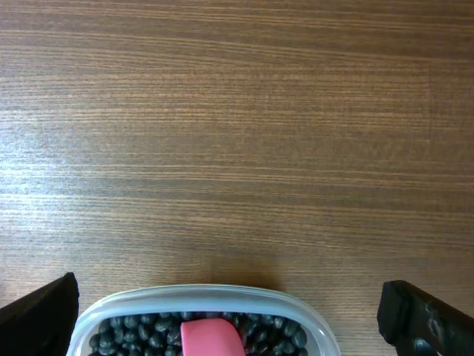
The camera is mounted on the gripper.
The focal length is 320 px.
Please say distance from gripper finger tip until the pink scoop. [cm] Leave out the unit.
10.9
